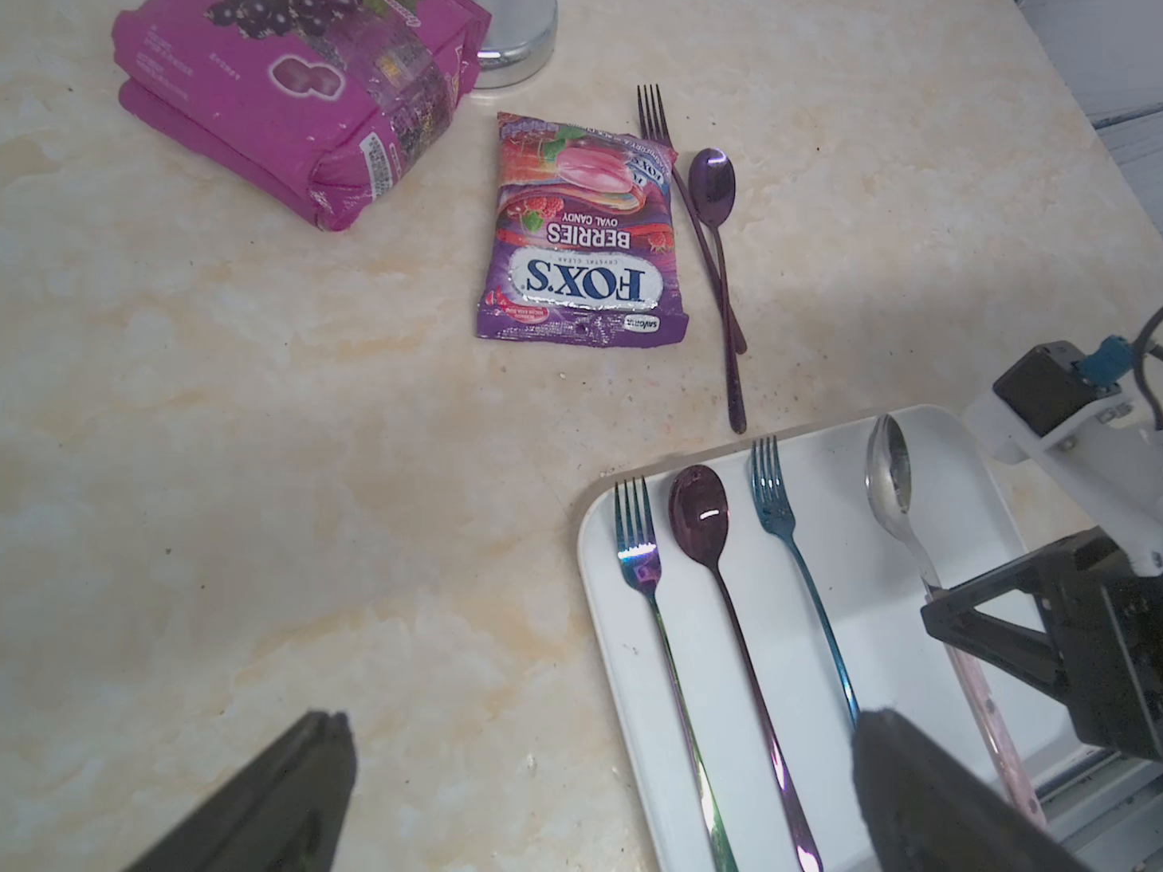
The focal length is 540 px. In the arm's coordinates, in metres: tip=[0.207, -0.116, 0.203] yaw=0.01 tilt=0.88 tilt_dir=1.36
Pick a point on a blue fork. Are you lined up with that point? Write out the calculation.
Blue fork: at (776, 518)
Spot straight below the gripper: (481, 668)
Error right in the picture ≈ 0.171 m
Error up in the picture ≈ 0.075 m
Picture right, in the arm's axes = (cos(yaw), sin(yaw)) = (cos(0.01), sin(0.01)) = (1.000, 0.010)
Picture up, in the arm's axes = (-sin(yaw), cos(yaw)) = (-0.010, 1.000)
Move = error right × picture right + error up × picture up = 0.171 × (1.000, 0.010) + 0.075 × (-0.010, 1.000) = (0.170, 0.077) m
New position = tip + move = (0.207, -0.116) + (0.170, 0.077) = (0.377, -0.039) m
Length of the move = √(0.170² + 0.077²) = 0.187 m
Lined up (within 0.02 m)? 0.187 ≥ 0.02, so no
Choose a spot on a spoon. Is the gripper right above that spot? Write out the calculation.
Spoon: at (697, 498)
Spot straight below the gripper: (481, 668)
Error right in the picture ≈ 0.112 m
Error up in the picture ≈ 0.080 m
Picture right, in the arm's axes = (cos(yaw), sin(yaw)) = (cos(0.01), sin(0.01)) = (1.000, 0.010)
Picture up, in the arm's axes = (-sin(yaw), cos(yaw)) = (-0.010, 1.000)
Move = error right × picture right + error up × picture up = 0.112 × (1.000, 0.010) + 0.080 × (-0.010, 1.000) = (0.111, 0.081) m
New position = tip + move = (0.207, -0.116) + (0.111, 0.081) = (0.318, -0.035) m
Length of the move = √(0.111² + 0.081²) = 0.137 m
Lined up (within 0.02 m)? 0.137 ≥ 0.02, so no
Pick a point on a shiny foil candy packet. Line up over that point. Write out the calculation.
Shiny foil candy packet: at (585, 272)
Spot straight below the gripper: (481, 668)
Error right in the picture ≈ 0.046 m
Error up in the picture ≈ 0.205 m
Picture right, in the arm's axes = (cos(yaw), sin(yaw)) = (cos(0.01), sin(0.01)) = (1.000, 0.010)
Picture up, in the arm's axes = (-sin(yaw), cos(yaw)) = (-0.010, 1.000)
Move = error right × picture right + error up × picture up = 0.046 × (1.000, 0.010) + 0.205 × (-0.010, 1.000) = (0.044, 0.205) m
New position = tip + move = (0.207, -0.116) + (0.044, 0.205) = (0.251, 0.089) m
Length of the move = √(0.044² + 0.205²) = 0.210 m
Lined up before the move (within 0.02 m)? 0.210 ≥ 0.02, so no
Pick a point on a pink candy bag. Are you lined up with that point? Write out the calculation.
Pink candy bag: at (298, 60)
Spot straight below the gripper: (481, 668)
Error right in the picture ≈ -0.118 m
Error up in the picture ≈ 0.272 m
Picture right, in the arm's axes = (cos(yaw), sin(yaw)) = (cos(0.01), sin(0.01)) = (1.000, 0.010)
Picture up, in the arm's axes = (-sin(yaw), cos(yaw)) = (-0.010, 1.000)
Move = error right × picture right + error up × picture up = -0.118 × (1.000, 0.010) + 0.272 × (-0.010, 1.000) = (-0.121, 0.271) m
New position = tip + move = (0.207, -0.116) + (-0.121, 0.271) = (0.086, 0.155) m
Length of the move = √((-0.121)² + 0.271²) = 0.297 m
Lined up (within 0.02 m)? 0.297 ≥ 0.02, so no
